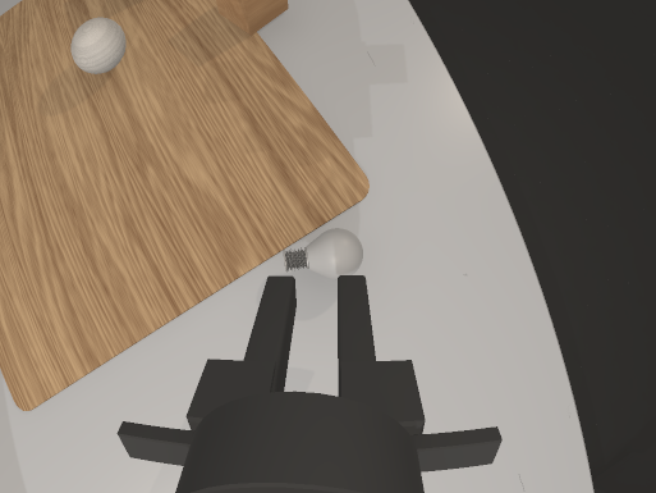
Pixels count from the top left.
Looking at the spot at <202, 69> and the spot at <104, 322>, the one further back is the spot at <202, 69>.
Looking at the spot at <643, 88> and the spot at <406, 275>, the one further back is the spot at <643, 88>.
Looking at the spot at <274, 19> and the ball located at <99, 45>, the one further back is the spot at <274, 19>.
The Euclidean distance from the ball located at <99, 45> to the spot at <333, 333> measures 22.8cm.
